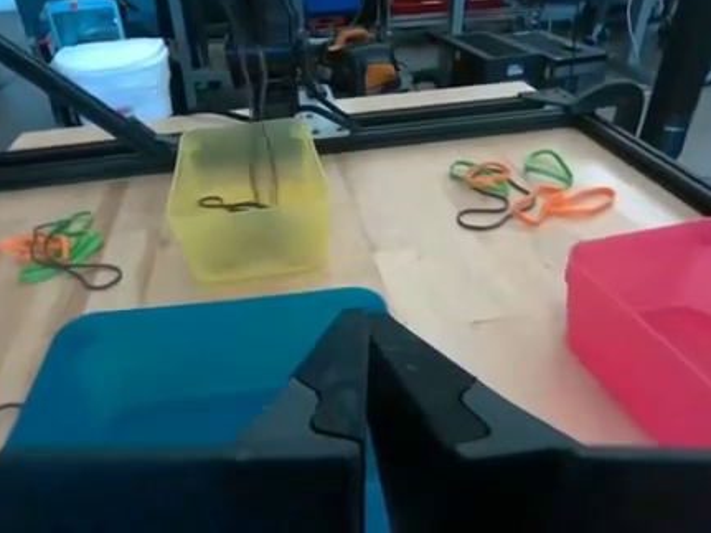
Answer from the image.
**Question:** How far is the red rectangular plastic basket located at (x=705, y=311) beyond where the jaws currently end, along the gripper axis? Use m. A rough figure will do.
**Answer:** About 0.23 meters.

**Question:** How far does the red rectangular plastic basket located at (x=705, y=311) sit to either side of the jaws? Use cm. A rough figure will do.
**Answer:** Right by 26 centimeters.

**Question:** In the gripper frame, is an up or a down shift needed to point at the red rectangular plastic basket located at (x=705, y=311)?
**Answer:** Down.

